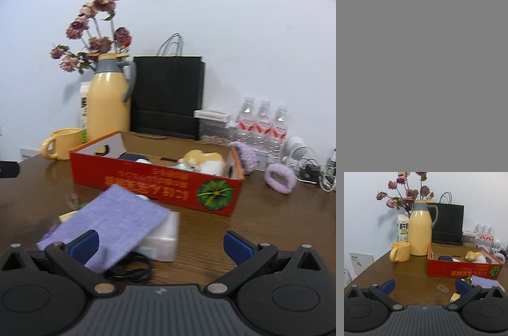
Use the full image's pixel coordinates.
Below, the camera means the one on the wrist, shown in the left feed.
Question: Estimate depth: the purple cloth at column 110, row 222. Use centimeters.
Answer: approx. 20.7 cm

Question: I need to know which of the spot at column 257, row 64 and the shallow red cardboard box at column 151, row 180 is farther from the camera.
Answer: the spot at column 257, row 64

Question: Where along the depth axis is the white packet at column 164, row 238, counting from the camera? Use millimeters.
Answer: approx. 200 mm

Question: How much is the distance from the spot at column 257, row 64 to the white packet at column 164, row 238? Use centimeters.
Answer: approx. 67.0 cm

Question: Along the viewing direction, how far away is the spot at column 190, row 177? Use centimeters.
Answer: approx. 30.4 cm

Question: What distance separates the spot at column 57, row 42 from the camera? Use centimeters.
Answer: approx. 75.6 cm

